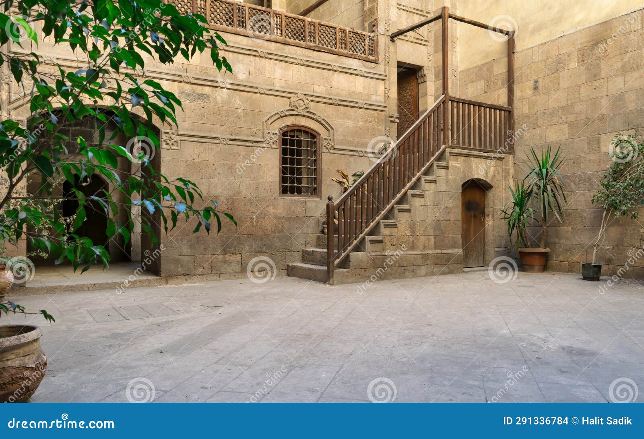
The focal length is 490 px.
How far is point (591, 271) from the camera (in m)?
7.469
